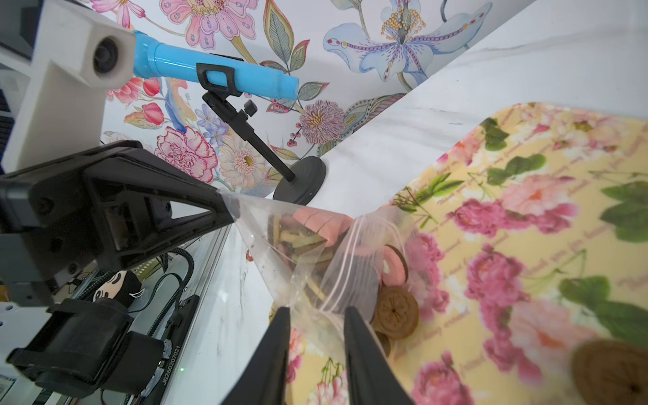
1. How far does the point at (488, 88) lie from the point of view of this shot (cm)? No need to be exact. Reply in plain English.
From where the picture was taken, the point at (488, 88) is about 24 cm away.
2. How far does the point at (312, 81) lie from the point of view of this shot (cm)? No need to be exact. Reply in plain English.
From where the picture was taken, the point at (312, 81) is about 39 cm away.
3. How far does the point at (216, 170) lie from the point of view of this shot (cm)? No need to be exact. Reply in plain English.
From where the picture was taken, the point at (216, 170) is about 51 cm away.
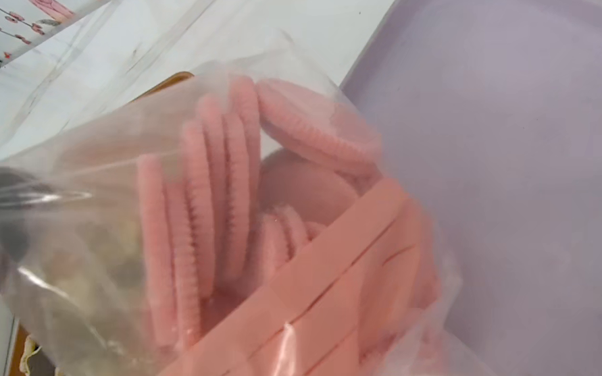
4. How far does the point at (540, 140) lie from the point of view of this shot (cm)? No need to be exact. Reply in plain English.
From where the picture was taken, the point at (540, 140) is about 16 cm away.
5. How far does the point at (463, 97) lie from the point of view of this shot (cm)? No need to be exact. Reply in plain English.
From where the picture was taken, the point at (463, 97) is about 18 cm away.
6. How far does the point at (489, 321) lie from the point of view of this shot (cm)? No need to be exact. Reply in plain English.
From where the picture was taken, the point at (489, 321) is about 15 cm away.
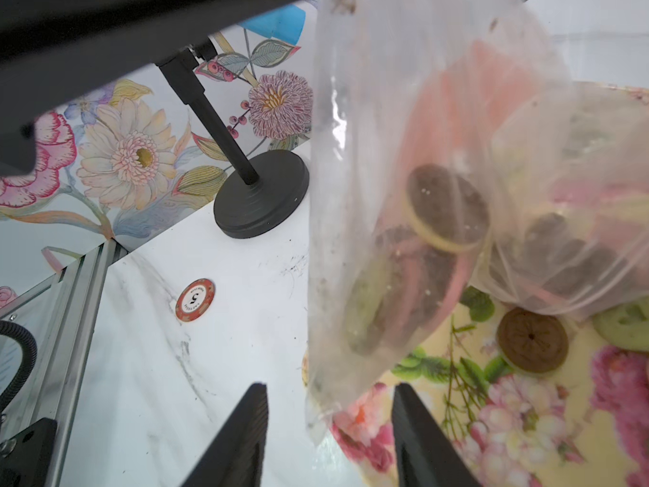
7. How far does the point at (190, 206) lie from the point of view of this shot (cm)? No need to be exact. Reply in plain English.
From where the picture was taken, the point at (190, 206) is about 45 cm away.
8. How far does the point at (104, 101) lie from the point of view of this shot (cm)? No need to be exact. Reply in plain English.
From where the picture was taken, the point at (104, 101) is about 34 cm away.
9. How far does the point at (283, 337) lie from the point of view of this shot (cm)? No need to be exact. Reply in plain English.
From where the picture was taken, the point at (283, 337) is about 24 cm away.
